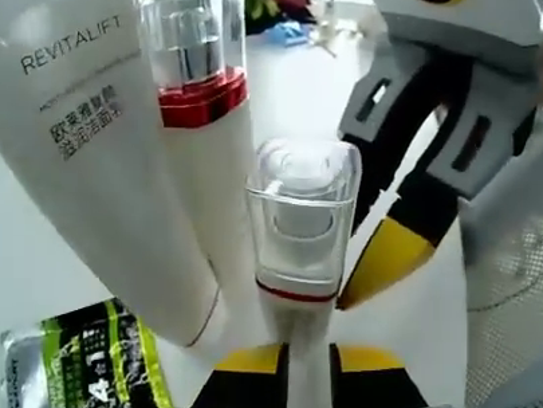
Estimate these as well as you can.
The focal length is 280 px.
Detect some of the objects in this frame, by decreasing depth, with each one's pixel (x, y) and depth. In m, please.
1. blue plastic item: [290, 32]; 0.656 m
2. clear cap bottle: [302, 195]; 0.074 m

